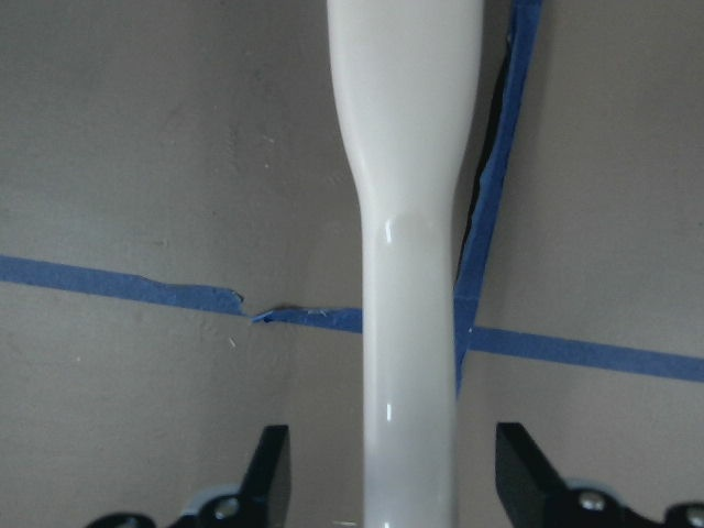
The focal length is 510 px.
Which one's further back, point (138, 311) or point (442, 63)? Use a full sentence.
=> In terms of distance to the camera, between point (138, 311) and point (442, 63) the larger belongs to point (138, 311).
depth of point (608, 55)
Use a full sentence.
=> The z-distance from the camera to point (608, 55) is 17.3 cm.
How far does point (213, 342) lie from the point of view of this shot? Use a full sentence.
=> In this image, the depth of point (213, 342) is roughly 19.8 cm.
How far away from the viewer does point (603, 147) sit? Use a full sentence.
=> Measured from the camera, point (603, 147) is 18.0 cm away.
